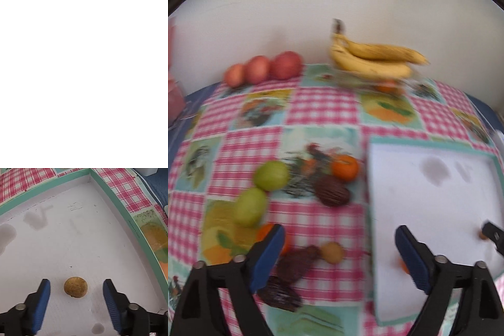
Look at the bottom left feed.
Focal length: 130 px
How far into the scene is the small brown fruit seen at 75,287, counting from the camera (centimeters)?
13.0
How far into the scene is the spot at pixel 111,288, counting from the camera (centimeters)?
10.2
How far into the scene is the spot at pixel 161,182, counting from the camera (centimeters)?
19.4
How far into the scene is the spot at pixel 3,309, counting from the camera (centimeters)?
14.5
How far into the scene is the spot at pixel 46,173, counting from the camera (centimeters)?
20.0
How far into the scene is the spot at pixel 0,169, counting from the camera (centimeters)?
24.0
